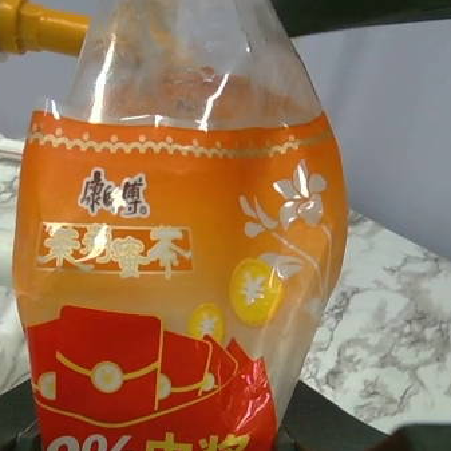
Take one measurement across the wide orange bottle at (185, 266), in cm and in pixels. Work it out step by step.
Real span ≈ 5.3 cm
Endpoints: (15, 266), (340, 266)
Apparent span = 340 − 15 = 325 px
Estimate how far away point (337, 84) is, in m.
0.734
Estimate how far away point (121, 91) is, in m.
0.081
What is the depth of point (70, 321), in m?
0.073
